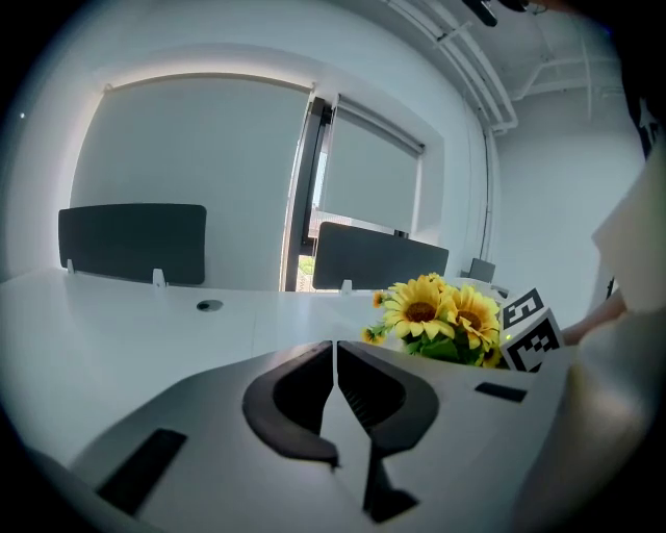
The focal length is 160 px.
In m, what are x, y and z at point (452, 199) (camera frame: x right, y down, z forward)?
(0.809, -0.450, 0.865)

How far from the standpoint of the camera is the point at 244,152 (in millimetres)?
499

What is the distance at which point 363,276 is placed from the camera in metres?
0.592

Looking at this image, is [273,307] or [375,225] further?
[375,225]

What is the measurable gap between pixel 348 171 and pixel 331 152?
0.419ft

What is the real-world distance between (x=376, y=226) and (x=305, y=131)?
0.674m

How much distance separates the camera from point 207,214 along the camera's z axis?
49.8cm

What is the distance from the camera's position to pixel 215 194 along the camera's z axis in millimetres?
495

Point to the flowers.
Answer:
[438, 311]

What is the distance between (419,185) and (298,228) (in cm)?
89.1

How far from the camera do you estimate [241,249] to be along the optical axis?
1.899 ft

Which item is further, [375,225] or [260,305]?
[375,225]

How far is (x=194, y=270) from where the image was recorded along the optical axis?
37.9 centimetres

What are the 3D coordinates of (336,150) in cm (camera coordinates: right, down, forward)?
(2.2, -59.0, 69.7)

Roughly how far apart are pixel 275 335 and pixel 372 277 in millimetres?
432

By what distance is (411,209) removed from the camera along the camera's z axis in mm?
979

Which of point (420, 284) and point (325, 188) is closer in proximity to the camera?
point (420, 284)

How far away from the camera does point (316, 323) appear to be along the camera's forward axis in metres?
0.356
